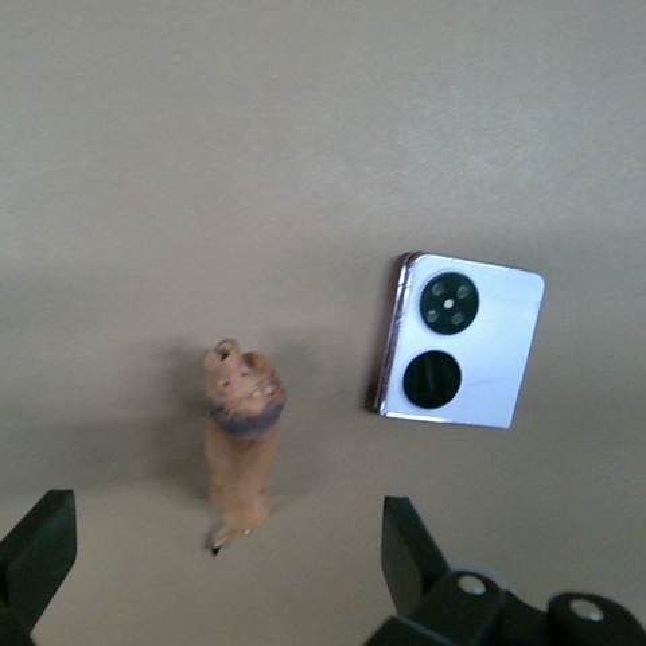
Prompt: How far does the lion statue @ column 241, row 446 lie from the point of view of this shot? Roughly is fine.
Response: The camera is 21 cm from the lion statue @ column 241, row 446.

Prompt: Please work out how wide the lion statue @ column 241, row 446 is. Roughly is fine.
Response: Close to 3 cm.

